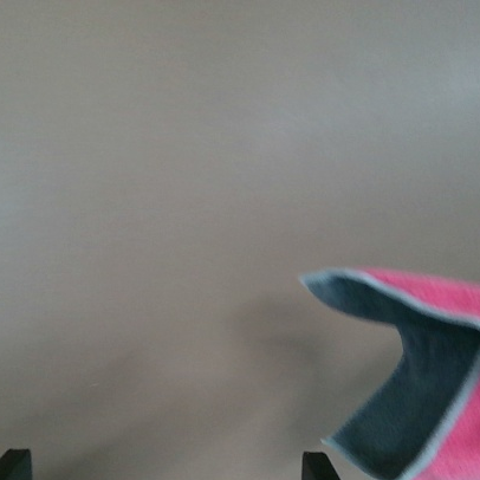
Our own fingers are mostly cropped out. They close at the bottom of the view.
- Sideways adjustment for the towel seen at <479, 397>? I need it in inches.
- Right by 7.9 in
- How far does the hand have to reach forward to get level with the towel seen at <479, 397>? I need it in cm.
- 14.3 cm
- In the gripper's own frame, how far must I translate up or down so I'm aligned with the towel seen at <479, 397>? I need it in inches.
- Down by 1.0 in
